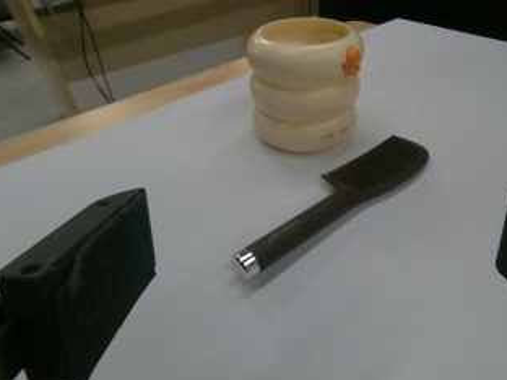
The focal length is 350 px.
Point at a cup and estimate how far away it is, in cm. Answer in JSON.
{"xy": [306, 51], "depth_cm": 27.4}
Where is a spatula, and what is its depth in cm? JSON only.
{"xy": [392, 163], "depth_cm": 31.0}
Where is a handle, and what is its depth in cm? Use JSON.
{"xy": [273, 246], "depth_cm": 22.8}
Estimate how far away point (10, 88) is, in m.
2.208
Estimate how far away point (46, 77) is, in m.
1.558
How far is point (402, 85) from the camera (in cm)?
44.4
